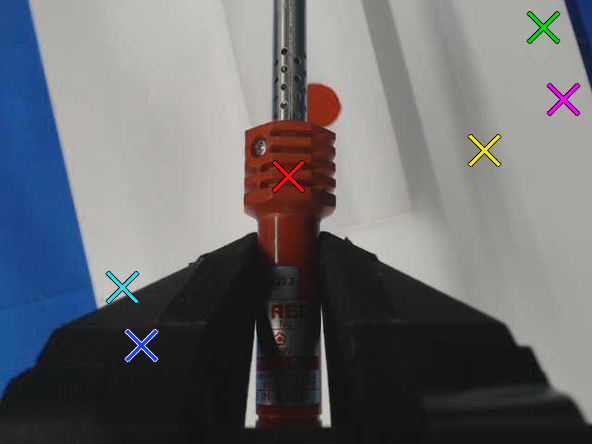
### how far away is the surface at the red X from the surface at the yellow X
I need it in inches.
4.9

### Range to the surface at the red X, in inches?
5.9

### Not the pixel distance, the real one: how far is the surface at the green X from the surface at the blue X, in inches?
9.0

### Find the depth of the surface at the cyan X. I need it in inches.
10.1

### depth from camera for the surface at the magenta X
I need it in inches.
9.6

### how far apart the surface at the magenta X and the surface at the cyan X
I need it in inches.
7.8

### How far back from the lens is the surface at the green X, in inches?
9.7

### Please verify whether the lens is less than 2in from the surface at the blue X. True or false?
false

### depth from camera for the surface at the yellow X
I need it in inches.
9.6

